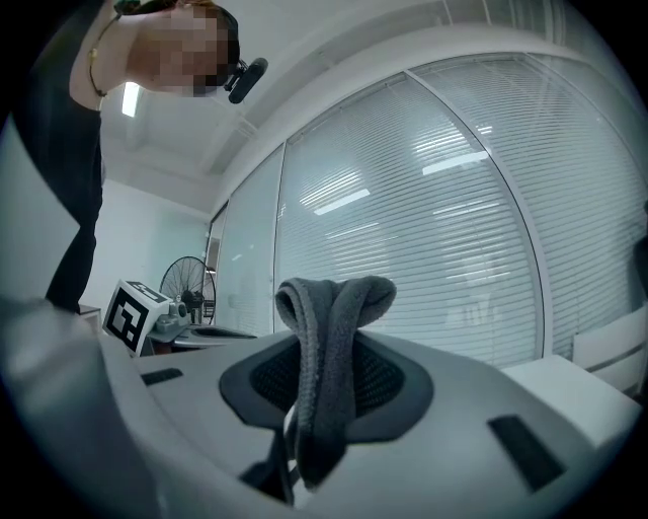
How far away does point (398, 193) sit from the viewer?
512 millimetres

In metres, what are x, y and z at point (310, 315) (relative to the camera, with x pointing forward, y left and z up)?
(0.081, 0.011, -0.034)

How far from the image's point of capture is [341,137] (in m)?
0.73

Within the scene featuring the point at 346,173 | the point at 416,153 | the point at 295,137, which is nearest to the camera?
the point at 416,153

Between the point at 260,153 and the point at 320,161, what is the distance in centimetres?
101.7

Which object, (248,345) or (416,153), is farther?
(416,153)

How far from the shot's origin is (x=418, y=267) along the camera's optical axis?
43.9 centimetres

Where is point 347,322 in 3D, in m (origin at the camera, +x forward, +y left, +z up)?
(0.081, -0.010, -0.038)

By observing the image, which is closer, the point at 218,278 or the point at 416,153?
the point at 416,153

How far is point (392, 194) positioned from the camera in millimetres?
525

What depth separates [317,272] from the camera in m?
0.66

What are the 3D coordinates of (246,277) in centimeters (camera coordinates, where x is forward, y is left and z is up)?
(99.6, 59.3, -15.4)

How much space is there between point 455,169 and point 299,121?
1.27 meters

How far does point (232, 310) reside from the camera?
1.08 metres

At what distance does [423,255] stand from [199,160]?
3.24 metres

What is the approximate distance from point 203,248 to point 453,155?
2.83 meters

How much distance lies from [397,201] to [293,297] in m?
0.55

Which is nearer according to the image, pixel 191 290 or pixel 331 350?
pixel 331 350

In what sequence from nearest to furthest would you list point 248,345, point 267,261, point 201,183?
point 248,345
point 267,261
point 201,183

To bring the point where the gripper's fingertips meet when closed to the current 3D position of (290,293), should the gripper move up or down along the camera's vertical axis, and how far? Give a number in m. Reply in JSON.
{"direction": "up", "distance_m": 0.029}

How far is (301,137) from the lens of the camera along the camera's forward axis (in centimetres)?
98.1

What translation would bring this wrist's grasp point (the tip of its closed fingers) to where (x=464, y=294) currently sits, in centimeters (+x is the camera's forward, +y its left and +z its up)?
(24.2, -39.5, -5.9)

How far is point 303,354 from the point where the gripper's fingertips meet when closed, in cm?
3.4

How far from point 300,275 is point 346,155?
64.0cm

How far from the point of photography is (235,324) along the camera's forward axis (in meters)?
1.02

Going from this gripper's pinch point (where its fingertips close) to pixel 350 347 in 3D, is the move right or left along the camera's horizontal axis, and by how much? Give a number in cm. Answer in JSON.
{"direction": "right", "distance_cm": 1.9}

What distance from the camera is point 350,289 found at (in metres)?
0.09
